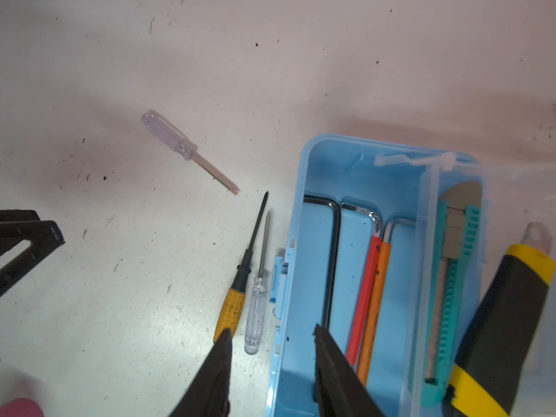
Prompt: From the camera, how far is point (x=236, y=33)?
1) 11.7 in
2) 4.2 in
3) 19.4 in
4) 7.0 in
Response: 1

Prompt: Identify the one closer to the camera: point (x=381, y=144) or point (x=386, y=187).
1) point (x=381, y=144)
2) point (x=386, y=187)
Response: 1

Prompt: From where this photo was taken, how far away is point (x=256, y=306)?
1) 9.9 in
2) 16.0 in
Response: 1

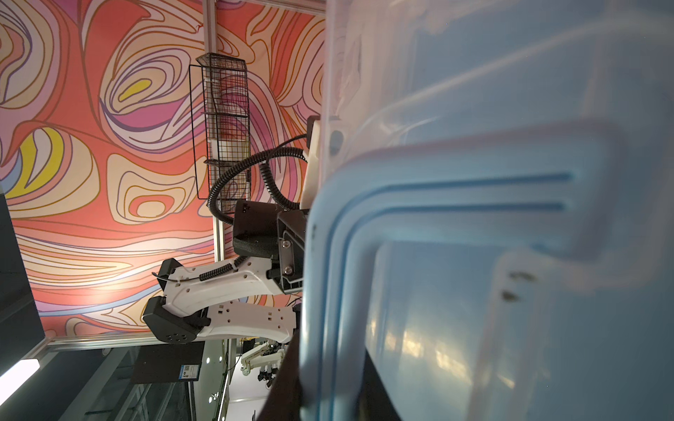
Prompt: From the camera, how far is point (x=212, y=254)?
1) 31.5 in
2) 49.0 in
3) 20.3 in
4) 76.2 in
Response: 1

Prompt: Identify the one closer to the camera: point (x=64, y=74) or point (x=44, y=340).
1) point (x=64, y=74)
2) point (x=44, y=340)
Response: 1

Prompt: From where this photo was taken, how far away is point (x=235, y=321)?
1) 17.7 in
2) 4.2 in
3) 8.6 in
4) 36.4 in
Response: 1

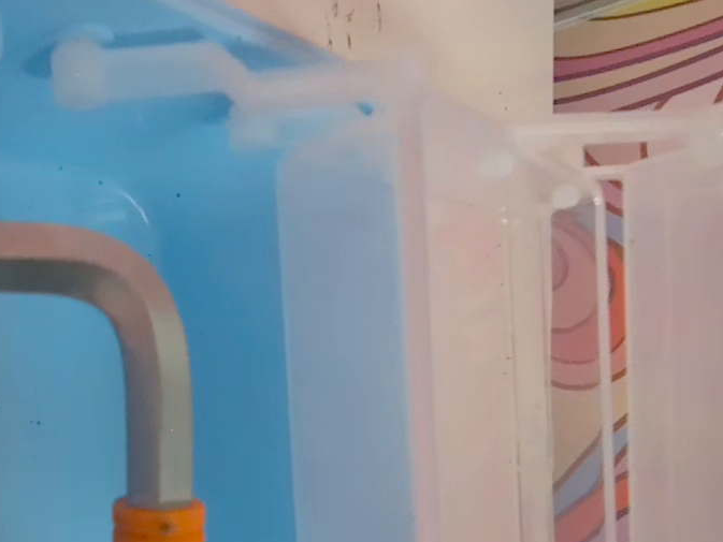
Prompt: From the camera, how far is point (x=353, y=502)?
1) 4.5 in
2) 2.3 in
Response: 1

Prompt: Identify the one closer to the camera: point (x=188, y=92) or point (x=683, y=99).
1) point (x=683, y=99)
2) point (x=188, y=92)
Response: 2

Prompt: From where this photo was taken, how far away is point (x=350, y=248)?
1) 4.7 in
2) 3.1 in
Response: 1

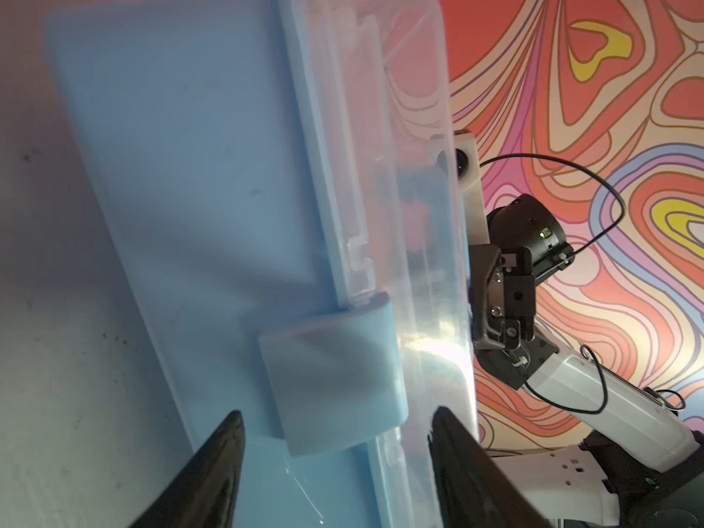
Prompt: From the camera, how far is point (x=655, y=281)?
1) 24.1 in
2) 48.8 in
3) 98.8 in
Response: 1

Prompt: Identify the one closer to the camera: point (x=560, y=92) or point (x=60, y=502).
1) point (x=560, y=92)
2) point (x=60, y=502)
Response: 2

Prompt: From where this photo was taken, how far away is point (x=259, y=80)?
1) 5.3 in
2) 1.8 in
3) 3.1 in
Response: 3

